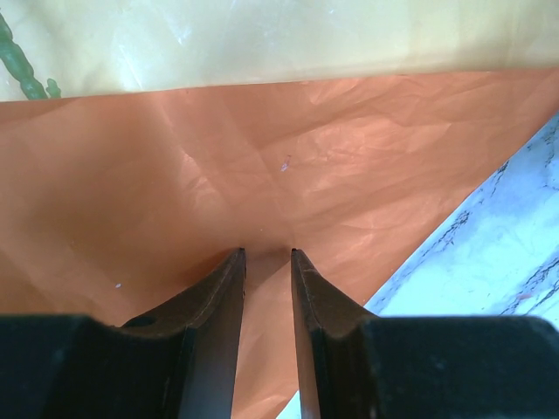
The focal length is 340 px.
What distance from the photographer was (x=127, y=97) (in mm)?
117

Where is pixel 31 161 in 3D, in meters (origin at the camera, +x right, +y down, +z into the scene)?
(-0.086, -0.018, 0.117)

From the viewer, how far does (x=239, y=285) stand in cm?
12.7

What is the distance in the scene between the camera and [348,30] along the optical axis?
124mm

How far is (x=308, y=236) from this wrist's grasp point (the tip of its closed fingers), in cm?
2.1

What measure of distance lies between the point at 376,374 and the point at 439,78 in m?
0.138

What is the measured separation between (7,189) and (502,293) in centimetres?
24.7

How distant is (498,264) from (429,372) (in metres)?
0.192

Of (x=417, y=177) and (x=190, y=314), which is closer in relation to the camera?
(x=190, y=314)

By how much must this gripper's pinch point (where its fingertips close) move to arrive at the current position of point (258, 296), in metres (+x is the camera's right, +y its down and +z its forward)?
(-0.005, 0.020, 0.011)

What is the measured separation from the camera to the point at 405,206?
15.8 centimetres

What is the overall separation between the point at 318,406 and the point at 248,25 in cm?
11.6

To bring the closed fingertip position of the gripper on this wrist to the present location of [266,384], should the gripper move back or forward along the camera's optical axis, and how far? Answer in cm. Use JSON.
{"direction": "forward", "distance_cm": 3.1}

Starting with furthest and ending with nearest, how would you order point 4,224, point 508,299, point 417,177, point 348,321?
point 508,299, point 417,177, point 4,224, point 348,321

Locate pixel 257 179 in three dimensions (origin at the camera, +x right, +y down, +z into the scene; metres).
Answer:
(-0.010, -0.014, 0.138)

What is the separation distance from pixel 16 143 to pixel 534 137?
0.216m

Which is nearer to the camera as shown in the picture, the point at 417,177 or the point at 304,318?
the point at 304,318

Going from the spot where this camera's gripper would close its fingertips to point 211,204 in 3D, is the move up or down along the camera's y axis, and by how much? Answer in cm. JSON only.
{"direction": "up", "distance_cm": 2.2}

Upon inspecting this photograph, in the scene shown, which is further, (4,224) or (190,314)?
(4,224)

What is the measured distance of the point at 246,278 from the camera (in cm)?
15.5

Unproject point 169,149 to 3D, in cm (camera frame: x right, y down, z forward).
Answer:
(-4.2, -2.4, 12.7)

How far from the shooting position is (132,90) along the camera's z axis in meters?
0.117

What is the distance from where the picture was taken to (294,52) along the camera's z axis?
0.405ft

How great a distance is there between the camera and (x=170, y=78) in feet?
0.388

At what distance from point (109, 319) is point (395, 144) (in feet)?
0.473

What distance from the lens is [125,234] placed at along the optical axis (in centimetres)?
13.5

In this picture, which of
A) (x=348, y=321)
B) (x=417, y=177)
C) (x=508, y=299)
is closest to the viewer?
(x=348, y=321)
